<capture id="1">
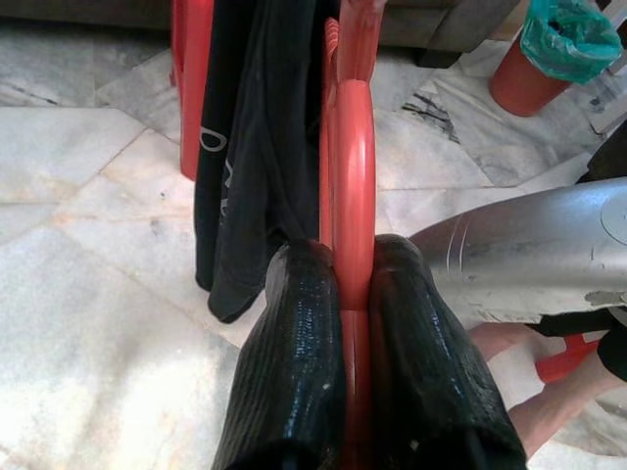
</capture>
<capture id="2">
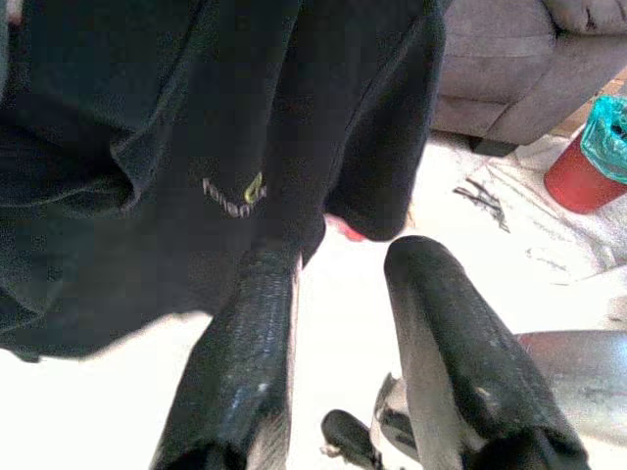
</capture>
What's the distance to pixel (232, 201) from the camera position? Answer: 0.277m
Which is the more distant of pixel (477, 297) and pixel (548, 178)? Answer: pixel (548, 178)
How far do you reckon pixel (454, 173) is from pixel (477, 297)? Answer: 1.152m
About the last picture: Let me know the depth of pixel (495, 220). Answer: 1.078m
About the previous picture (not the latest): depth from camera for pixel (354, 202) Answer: 0.081m
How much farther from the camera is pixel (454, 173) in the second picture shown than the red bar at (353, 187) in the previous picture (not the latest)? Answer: 1.063m
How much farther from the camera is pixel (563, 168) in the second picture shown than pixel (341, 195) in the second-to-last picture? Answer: 1.023m
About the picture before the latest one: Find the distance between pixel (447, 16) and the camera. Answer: 1.031m
